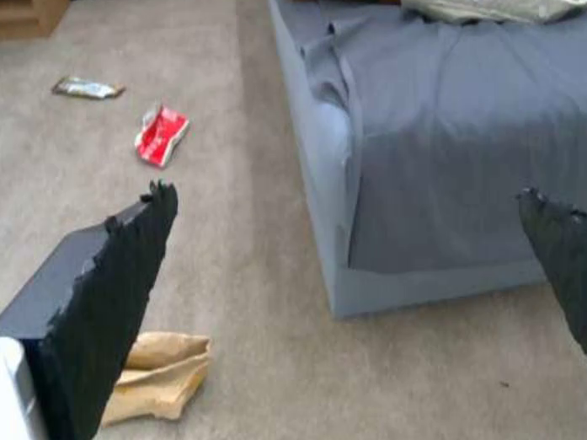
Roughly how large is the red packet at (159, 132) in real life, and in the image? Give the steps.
True size ≈ 14.6 cm
Edge pixels: (145, 161), (171, 110)
Apparent size = sqrt((171 - 145)^2 + (161 - 110)^2) = 57 px
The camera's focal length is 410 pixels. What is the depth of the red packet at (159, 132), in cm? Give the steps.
Distance = focal length * true size / apparent size = 410 * 14.6 / 57 = 105.0 cm
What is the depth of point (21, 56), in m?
1.376
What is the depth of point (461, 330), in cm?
69.7
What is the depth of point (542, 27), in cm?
66.1
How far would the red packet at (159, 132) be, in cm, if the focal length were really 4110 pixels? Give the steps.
Distance = focal length * true size / apparent size = 4110 * 14.6 / 57 = 1052.7 cm
